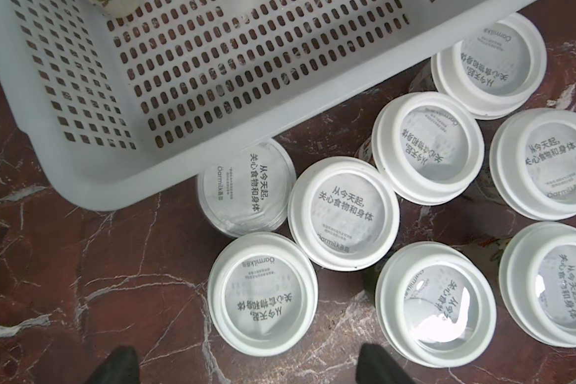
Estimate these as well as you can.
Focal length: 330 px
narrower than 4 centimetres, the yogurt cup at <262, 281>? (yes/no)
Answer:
No.
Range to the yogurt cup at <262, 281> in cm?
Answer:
21.9 centimetres.
